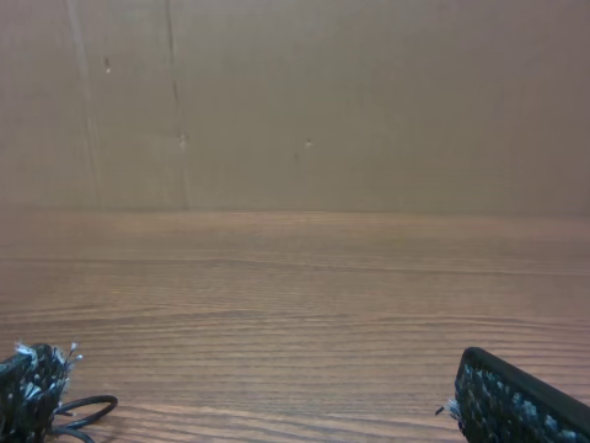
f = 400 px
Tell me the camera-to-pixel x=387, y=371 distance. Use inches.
13.2 inches
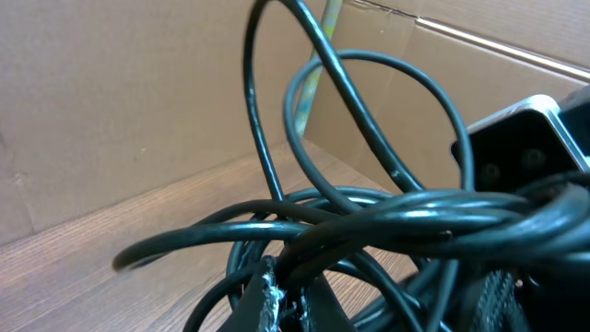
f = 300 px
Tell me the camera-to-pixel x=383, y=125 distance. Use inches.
32.5 inches
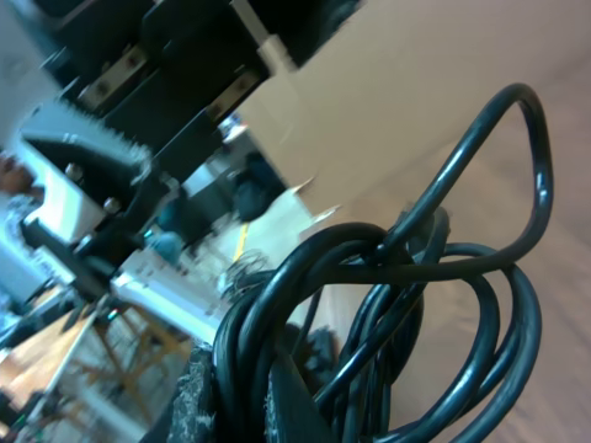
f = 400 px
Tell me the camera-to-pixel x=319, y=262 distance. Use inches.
3.6 inches
